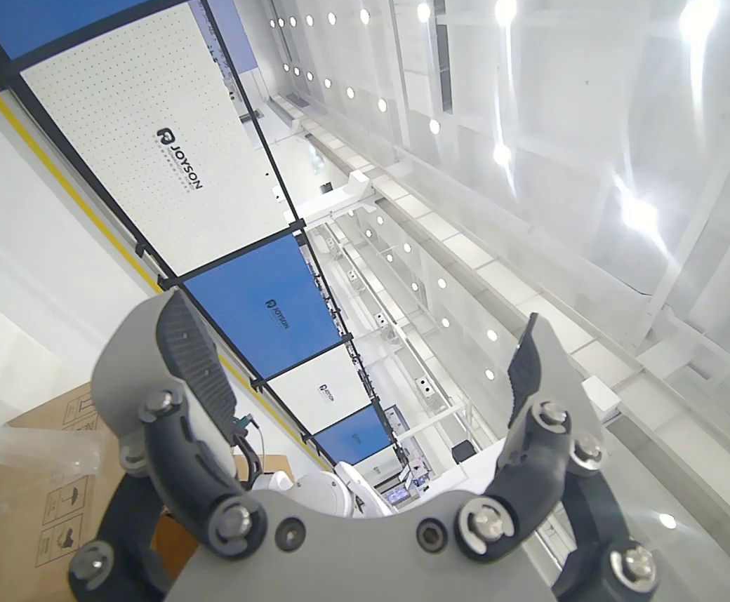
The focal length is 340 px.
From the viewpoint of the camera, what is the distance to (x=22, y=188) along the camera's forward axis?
1.442m

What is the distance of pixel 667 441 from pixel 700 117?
13.568ft

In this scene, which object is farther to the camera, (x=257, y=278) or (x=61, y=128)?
(x=257, y=278)

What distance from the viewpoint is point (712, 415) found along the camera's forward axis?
168.27 inches

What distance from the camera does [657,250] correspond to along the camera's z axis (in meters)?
4.383

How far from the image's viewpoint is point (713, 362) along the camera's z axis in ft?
13.722

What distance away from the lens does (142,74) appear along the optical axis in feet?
5.540

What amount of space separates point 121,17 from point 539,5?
16.178ft

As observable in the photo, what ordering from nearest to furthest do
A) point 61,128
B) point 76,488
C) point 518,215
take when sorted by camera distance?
point 76,488 < point 61,128 < point 518,215

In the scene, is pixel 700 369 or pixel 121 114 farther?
pixel 700 369

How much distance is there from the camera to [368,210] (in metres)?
8.988

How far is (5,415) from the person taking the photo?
1.323 feet

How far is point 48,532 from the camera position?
0.278m

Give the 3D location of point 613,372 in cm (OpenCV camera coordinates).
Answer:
(389.2, 113.3, 518.5)

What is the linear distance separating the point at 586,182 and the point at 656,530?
210.04 inches

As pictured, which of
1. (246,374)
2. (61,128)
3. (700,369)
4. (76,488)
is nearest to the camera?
(76,488)

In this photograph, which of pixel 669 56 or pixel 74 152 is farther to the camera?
pixel 669 56

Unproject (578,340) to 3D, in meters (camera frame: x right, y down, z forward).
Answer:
(3.610, 0.672, 5.638)

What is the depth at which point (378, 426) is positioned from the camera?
17.088 feet

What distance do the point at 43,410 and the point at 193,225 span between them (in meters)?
2.225

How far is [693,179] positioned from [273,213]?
4.661 meters

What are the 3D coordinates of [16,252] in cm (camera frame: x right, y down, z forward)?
(-144.0, -19.8, 128.0)

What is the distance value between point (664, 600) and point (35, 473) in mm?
8090
